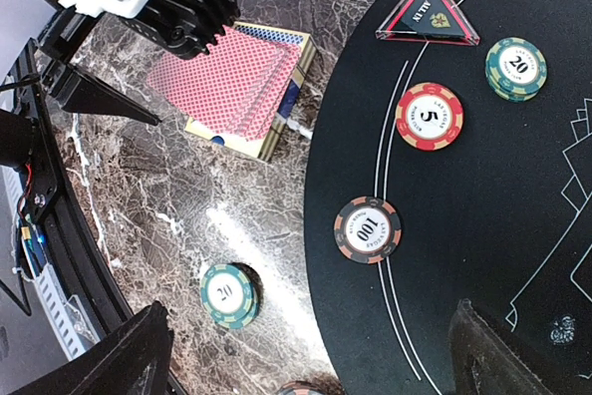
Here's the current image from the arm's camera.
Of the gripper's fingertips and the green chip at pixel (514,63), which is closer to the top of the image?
The green chip at pixel (514,63).
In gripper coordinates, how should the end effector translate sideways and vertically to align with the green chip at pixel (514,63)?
12.8 cm right, 6.1 cm up.
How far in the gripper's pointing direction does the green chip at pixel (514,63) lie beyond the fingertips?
About 12.8 cm.
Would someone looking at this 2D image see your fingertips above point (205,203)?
No.
